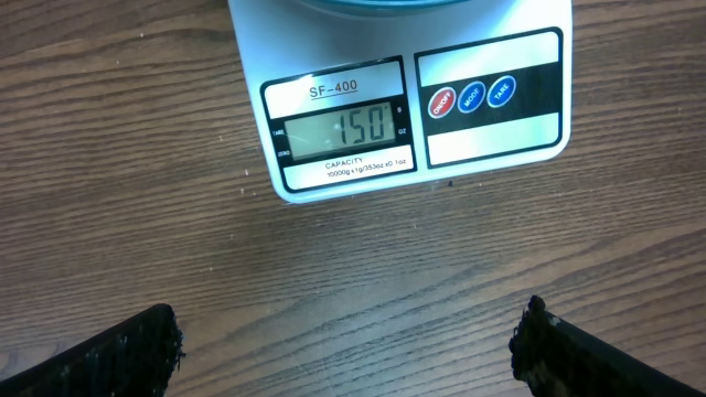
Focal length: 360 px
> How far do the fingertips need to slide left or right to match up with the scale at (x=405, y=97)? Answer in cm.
right 2.5
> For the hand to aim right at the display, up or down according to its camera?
up
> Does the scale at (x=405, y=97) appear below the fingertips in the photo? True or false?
False
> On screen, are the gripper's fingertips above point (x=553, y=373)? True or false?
True
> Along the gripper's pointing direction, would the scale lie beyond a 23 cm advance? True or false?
False
